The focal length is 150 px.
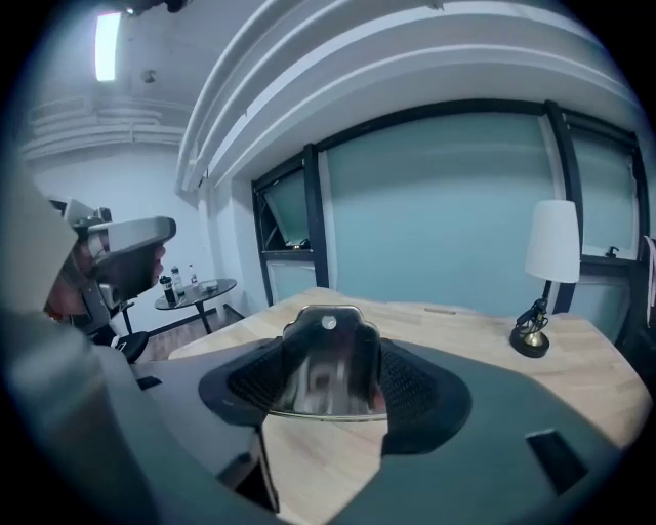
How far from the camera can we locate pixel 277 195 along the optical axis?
161.1 centimetres

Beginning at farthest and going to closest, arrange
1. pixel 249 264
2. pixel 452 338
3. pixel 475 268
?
pixel 249 264 > pixel 475 268 > pixel 452 338

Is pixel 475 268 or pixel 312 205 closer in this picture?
pixel 475 268

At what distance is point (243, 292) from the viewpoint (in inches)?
67.52

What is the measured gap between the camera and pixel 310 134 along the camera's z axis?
3.034ft

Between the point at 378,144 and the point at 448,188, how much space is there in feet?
1.733

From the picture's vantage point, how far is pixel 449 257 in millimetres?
778

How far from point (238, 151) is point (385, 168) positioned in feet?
4.614

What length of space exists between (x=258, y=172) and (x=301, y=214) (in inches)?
26.72

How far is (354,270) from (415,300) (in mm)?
496

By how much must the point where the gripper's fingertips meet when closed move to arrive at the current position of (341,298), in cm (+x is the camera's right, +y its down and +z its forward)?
(6.3, 12.7, 65.1)

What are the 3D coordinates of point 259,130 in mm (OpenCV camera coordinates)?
(-586, -1094, 984)

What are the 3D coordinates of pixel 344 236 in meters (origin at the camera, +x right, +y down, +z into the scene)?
(0.110, -0.202, 1.169)

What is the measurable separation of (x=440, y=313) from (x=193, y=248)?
2852 millimetres

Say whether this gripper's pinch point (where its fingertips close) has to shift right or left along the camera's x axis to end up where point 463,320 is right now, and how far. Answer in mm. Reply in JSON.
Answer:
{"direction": "right", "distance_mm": 485}

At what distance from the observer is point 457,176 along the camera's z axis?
651 millimetres

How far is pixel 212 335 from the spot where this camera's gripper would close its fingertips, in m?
0.628

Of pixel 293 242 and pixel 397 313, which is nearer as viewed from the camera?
pixel 397 313

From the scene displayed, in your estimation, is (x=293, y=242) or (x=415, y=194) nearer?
(x=415, y=194)

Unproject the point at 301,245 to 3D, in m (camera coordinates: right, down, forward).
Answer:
(-0.332, -0.199, 1.764)

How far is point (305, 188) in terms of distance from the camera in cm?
116.0

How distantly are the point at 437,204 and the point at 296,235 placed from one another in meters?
1.437

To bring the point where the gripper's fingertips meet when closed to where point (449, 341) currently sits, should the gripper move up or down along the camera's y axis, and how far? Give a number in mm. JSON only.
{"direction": "down", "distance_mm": 178}

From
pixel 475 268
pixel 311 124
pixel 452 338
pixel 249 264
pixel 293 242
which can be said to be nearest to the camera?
pixel 452 338

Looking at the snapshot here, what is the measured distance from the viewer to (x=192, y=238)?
1.844 m

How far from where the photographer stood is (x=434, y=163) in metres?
0.705

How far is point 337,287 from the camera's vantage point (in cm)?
131.9
